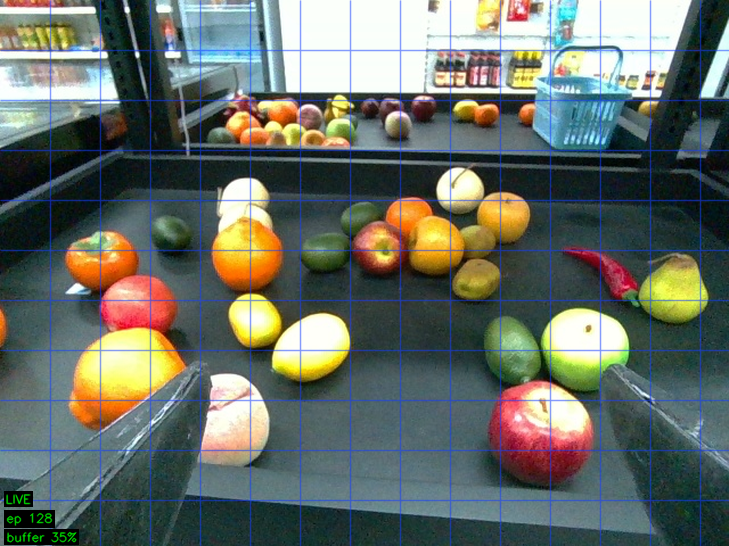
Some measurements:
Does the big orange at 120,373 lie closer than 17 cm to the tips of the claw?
Nope
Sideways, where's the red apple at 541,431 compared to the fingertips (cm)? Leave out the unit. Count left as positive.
-13.2
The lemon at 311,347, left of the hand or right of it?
left
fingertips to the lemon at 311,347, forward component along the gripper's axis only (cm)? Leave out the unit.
30.9
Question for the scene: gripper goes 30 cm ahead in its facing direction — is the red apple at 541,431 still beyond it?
Nope
